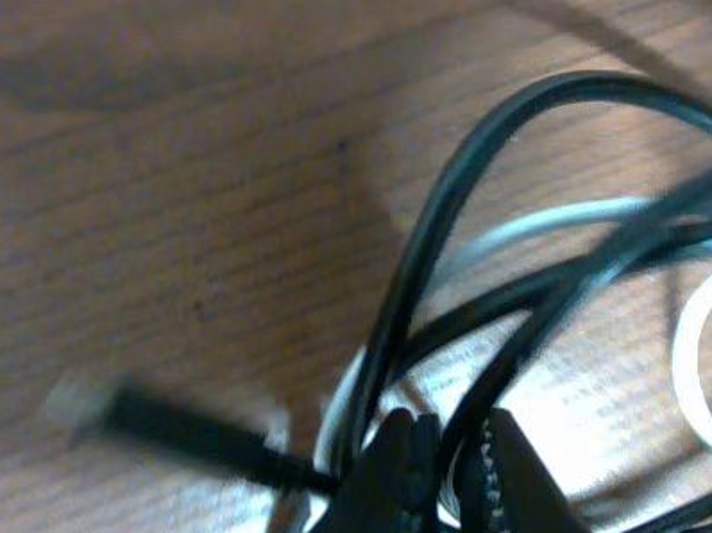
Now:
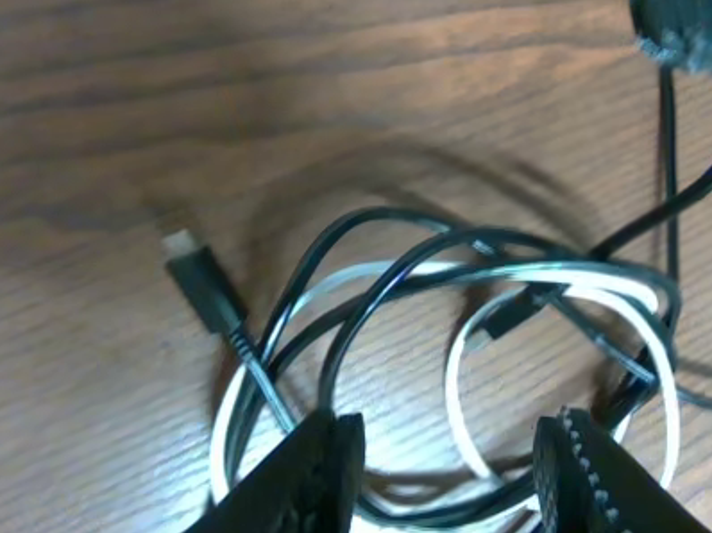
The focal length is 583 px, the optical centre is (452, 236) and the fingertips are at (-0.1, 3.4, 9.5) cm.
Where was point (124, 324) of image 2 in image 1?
[131, 271]
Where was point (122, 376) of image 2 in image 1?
[131, 353]
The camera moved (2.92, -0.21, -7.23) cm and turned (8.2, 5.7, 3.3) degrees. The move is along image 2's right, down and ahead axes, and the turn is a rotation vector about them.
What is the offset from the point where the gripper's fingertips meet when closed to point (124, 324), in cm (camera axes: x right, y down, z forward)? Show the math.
Same point in image 1: (131, 271)
Lens distortion: small
Without the rotation = (131, 271) rotated by (-8.2, -5.7, -3.3) degrees = (48, 383)
Disparity in x = 48 - 124 = -76 px
Pixels from centre = 48 - 452 = -404 px
Depth = (focal length × move right - pixels from centre × move ahead) / disparity = (583 × 2.92 - (-404) × (-7.23)) / (-76) = (1702.36 - 2920.92) / (-76) = -1218.56 / (-76) = 16.0 cm
Right of the camera = (x - centre x) × depth / focal length = (124 - 452) × 16.0 / 583 = -9.0 cm
Down from the camera = (y - centre y) × depth / focal length = (324 - 236) × 16.0 / 583 = 2.4 cm
From the fingertips = (right, down, depth) - fingertips = (-9.0, 2.4, 16.0) - (-0.1, 3.4, 9.5) = (-8.9, -1.0, 6.5) cm
Between the fingers? no
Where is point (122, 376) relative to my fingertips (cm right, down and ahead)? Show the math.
Same point in image 1: (131, 353)
Lens distortion: small
Without the rotation = (131, 353) rotated by (-8.2, -5.7, -3.3) degrees = (45, 476)
Disparity in y = 476 - 376 = 100 px
Pixels from centre = 476 - 236 = 240 px
Depth = (focal length × move down - pixels from centre × move ahead) / disparity = (583 × (-0.21) - 240 × (-7.23)) / 100 = (-122.43 - (-1735.2)) / 100 = 1612.77 / 100 = 16.1 cm
Right of the camera = (x - centre x) × depth / focal length = (122 - 452) × 16.1 / 583 = -9.1 cm
Down from the camera = (y - centre y) × depth / focal length = (376 - 236) × 16.1 / 583 = 3.9 cm
From the fingertips = (right, down, depth) - fingertips = (-9.1, 3.9, 16.1) - (-0.1, 3.4, 9.5) = (-9.0, 0.5, 6.6) cm
Between the fingers? no
